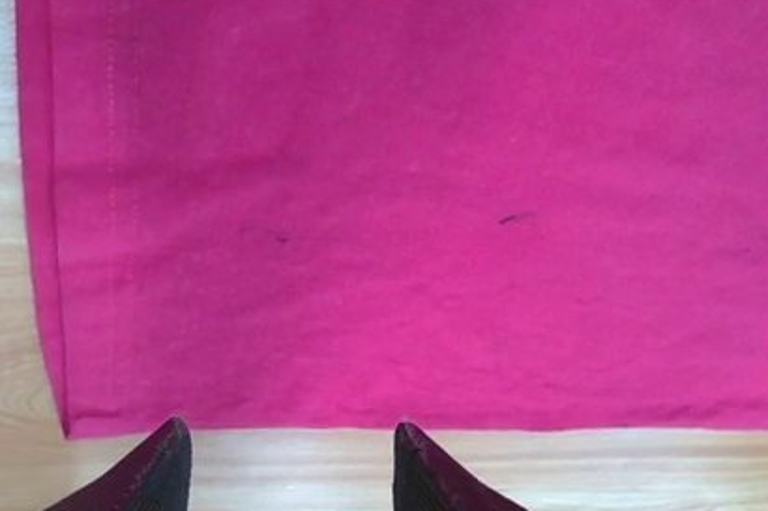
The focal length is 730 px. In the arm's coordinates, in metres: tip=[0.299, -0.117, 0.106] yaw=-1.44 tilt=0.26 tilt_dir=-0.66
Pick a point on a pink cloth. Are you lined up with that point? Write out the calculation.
Pink cloth: at (452, 154)
Spot straight below the gripper: (233, 210)
Offset right in the image ≈ 0.068 m
Offset up in the image ≈ 0.013 m
Image right, in the arm's axes = (cos(yaw), sin(yaw)) = (cos(-1.44), sin(-1.44)) = (0.130, -0.991)
Image up, in the arm's axes = (-sin(yaw), cos(yaw)) = (0.991, 0.130)
Move = offset right × image right + offset up × image up = 0.068 × (0.130, -0.991) + 0.013 × (0.991, 0.130) = (0.022, -0.066) m
New position = tip + move = (0.299, -0.117) + (0.022, -0.066) = (0.321, -0.183) m
Distance to move = √(0.022² + (-0.066)²) = 0.070 m
Lined up (within 0.02 m)? 0.070 ≥ 0.02, so no
